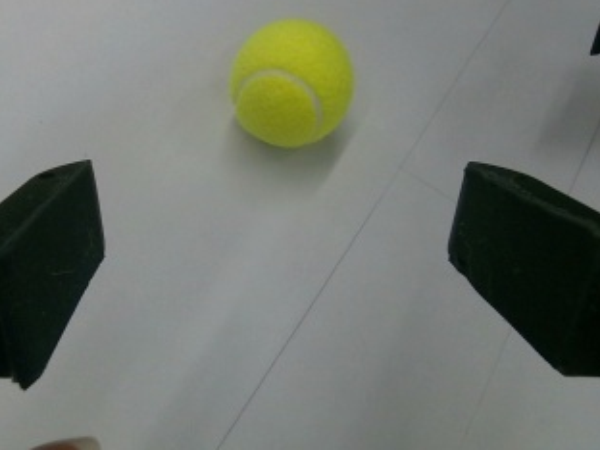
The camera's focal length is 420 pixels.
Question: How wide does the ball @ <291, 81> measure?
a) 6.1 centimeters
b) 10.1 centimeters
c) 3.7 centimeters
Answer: a) 6.1 centimeters

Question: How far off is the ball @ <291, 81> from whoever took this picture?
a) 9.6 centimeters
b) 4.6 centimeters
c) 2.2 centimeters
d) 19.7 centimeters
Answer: d) 19.7 centimeters

